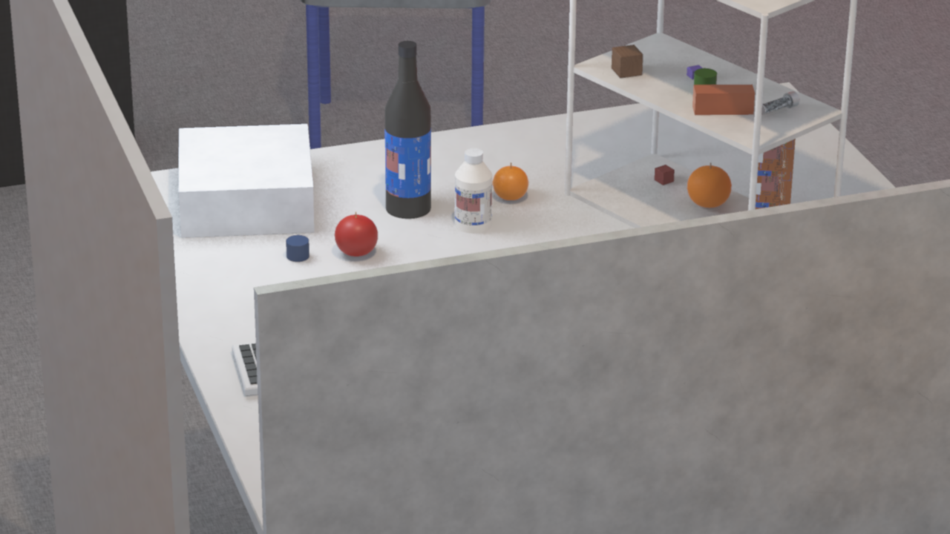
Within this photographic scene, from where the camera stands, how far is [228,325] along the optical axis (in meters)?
4.022

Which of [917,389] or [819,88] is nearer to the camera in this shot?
[917,389]

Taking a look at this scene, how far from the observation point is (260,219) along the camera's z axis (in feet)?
13.981

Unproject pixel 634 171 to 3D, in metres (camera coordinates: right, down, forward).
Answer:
(0.273, -0.164, 4.463)

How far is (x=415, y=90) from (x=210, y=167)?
367mm

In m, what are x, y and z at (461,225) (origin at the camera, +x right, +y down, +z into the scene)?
(-0.023, -0.069, 4.286)

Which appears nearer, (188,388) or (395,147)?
(395,147)

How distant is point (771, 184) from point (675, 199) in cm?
25.0

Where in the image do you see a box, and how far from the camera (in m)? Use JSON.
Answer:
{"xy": [245, 181], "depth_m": 4.254}

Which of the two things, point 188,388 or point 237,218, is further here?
point 188,388

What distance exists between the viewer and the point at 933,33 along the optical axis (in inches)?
270.72

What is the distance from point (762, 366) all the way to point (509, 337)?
39.0 cm

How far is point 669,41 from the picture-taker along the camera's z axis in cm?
438.1

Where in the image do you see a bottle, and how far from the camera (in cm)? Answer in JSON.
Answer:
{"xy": [473, 193], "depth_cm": 424.9}

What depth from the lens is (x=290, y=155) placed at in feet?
14.227

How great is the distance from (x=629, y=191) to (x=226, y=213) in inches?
26.95

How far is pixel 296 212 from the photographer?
167.75 inches

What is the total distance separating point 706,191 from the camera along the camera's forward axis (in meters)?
4.309

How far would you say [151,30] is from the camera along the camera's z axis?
6.849 meters
